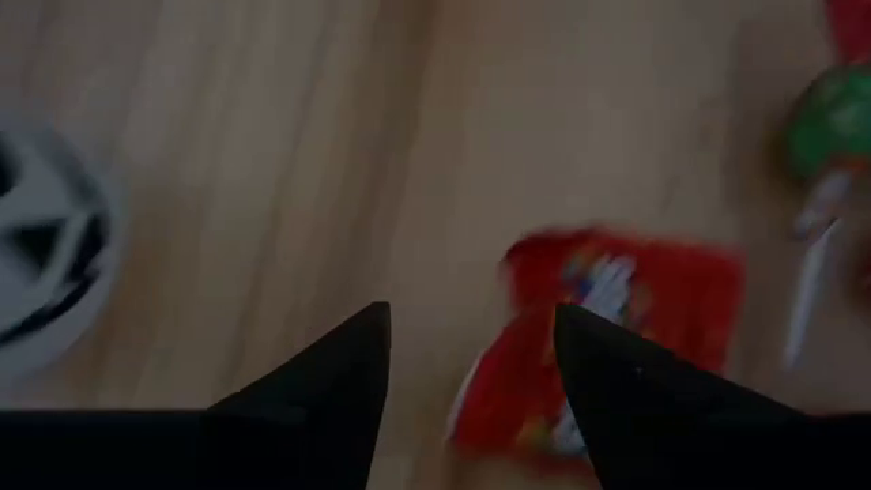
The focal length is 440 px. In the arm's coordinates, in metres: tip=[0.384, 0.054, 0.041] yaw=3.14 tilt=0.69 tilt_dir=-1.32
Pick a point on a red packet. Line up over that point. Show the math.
Red packet: pixel (613, 294)
Where the gripper would land: (492, 340)
Error right in the image ≈ 0.036 m
Error up in the image ≈ 0.011 m
Image right, in the arm's axes = (cos(yaw), sin(yaw)) = (cos(3.14), sin(3.14)) = (-1.000, 0.002)
Image up, in the arm's axes = (-sin(yaw), cos(yaw)) = (-0.002, -1.000)
Move = error right × image right + error up × image up = 0.036 × (-1.000, 0.002) + 0.011 × (-0.002, -1.000) = (-0.036, -0.011) m
New position = tip + move = (0.384, 0.054) + (-0.036, -0.011) = (0.348, 0.043) m
Length of the move = √((-0.036)² + (-0.011)²) = 0.038 m
Lined up before moving (within 0.02 m)? 0.038 ≥ 0.02, so no
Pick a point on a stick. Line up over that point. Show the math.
Stick: pixel (828, 129)
Where the gripper would land: (492, 340)
Error right in the image ≈ 0.098 m
Error up in the image ≈ 0.053 m
Image right, in the arm's axes = (cos(yaw), sin(yaw)) = (cos(3.14), sin(3.14)) = (-1.000, 0.002)
Image up, in the arm's axes = (-sin(yaw), cos(yaw)) = (-0.002, -1.000)
Move = error right × image right + error up × image up = 0.098 × (-1.000, 0.002) + 0.053 × (-0.002, -1.000) = (-0.098, -0.053) m
New position = tip + move = (0.384, 0.054) + (-0.098, -0.053) = (0.286, 0.001) m
Length of the move = √((-0.098)² + (-0.053)²) = 0.111 m
Lined up before moving (within 0.02 m)? 0.111 ≥ 0.02, so no
